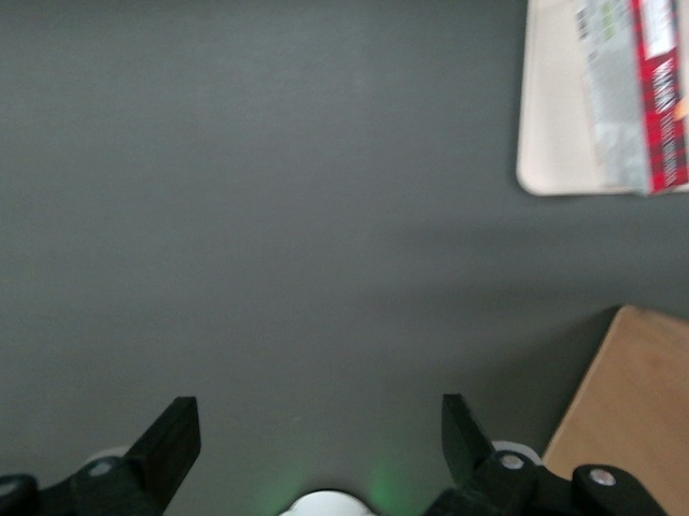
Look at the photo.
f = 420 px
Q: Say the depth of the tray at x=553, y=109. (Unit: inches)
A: I'd say 19.4 in.
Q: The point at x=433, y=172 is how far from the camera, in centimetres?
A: I'd say 53.1 cm.
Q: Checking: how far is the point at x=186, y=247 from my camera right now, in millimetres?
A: Around 598 mm.
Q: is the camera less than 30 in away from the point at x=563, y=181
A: yep
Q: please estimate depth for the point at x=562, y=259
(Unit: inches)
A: 21.6 in.
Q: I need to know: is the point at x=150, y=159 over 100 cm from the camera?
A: nope
